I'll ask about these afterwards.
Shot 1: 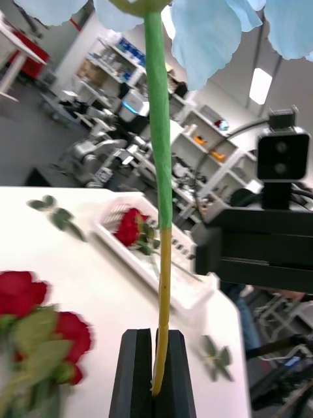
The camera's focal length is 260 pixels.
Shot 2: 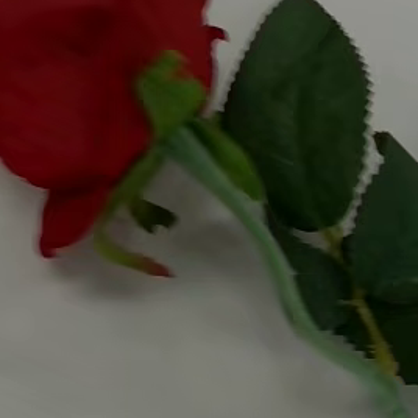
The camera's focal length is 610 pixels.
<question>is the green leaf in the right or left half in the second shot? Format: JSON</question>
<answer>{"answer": "right"}</answer>
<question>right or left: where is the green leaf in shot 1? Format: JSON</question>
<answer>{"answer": "left"}</answer>
